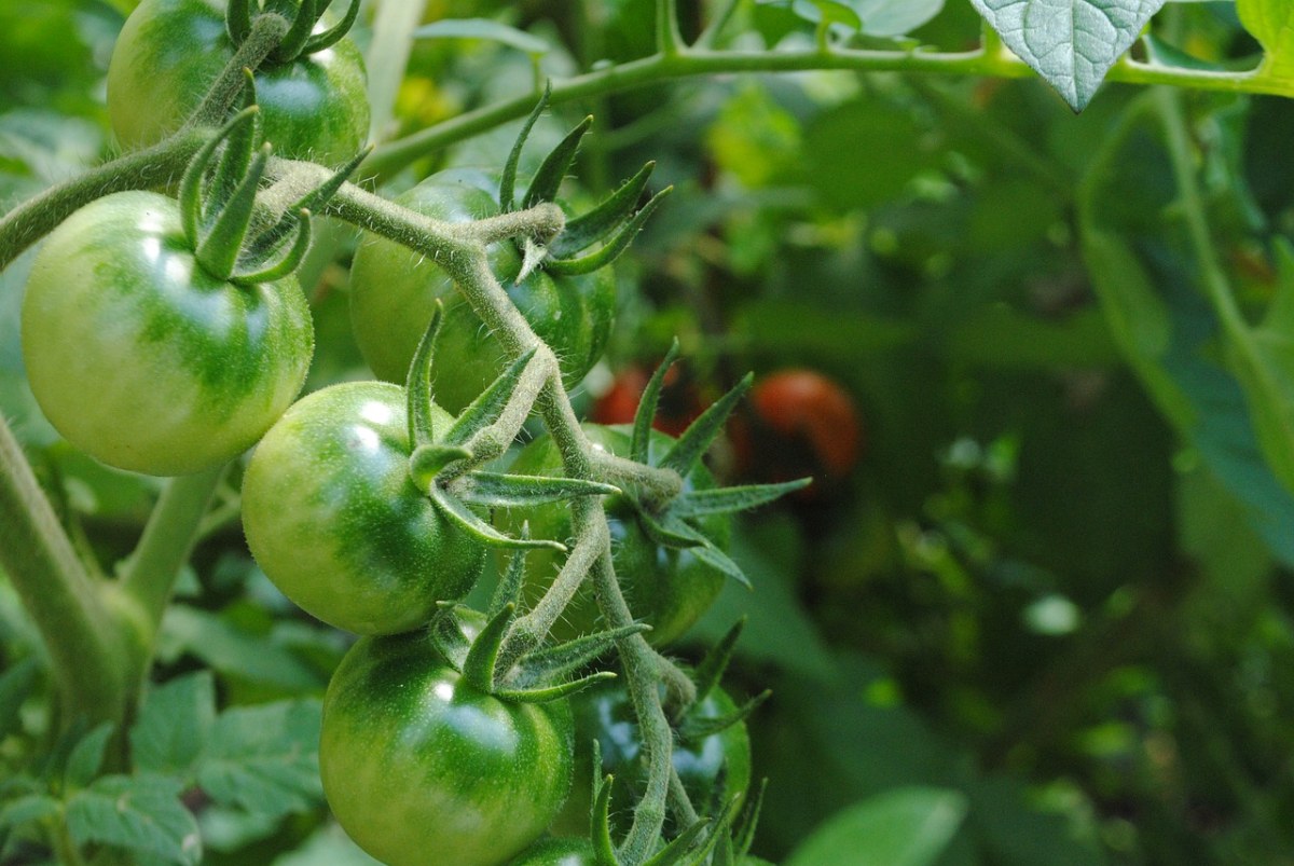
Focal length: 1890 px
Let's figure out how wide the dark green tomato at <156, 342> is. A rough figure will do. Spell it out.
four centimetres
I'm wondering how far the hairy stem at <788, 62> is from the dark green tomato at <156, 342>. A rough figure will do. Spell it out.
fourteen centimetres
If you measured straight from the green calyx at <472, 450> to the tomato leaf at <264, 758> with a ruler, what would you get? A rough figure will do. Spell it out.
twelve centimetres
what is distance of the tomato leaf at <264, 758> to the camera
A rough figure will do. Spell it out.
thirty-six centimetres
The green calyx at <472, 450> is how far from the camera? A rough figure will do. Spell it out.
twenty-seven centimetres
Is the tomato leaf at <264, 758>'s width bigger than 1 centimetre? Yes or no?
yes
